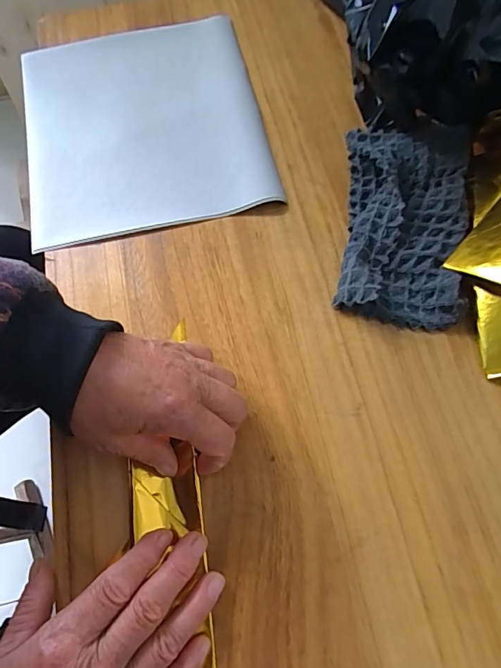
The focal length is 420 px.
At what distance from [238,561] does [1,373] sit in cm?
17.4

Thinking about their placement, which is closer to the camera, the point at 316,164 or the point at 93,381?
the point at 93,381

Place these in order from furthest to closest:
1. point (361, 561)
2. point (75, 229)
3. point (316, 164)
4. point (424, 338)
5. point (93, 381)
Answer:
point (316, 164) → point (75, 229) → point (424, 338) → point (361, 561) → point (93, 381)

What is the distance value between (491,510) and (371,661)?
0.117m

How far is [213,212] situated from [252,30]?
239 mm

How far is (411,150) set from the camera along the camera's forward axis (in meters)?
0.381

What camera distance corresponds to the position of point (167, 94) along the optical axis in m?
0.428

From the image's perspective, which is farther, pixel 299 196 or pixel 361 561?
pixel 299 196

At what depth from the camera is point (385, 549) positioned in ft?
0.829

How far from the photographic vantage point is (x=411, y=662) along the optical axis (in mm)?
224

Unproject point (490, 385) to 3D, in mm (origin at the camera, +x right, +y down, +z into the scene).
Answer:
(166, 38, 302)

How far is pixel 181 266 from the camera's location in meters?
0.345

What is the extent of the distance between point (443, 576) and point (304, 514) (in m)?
0.088

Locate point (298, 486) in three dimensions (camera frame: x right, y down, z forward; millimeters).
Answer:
(31, 100, 269)

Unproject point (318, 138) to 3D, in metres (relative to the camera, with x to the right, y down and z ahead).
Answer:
(0.059, -0.173, 0.410)

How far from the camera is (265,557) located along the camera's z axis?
9.81 inches

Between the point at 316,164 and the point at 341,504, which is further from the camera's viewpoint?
the point at 316,164

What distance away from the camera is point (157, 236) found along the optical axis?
359mm

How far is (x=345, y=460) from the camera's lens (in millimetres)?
278

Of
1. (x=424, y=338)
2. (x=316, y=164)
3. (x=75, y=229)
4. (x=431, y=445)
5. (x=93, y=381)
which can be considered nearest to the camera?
(x=93, y=381)

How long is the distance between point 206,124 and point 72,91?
5.54 inches

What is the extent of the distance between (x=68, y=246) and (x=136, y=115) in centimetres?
15.4

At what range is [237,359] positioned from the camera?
1.018 feet
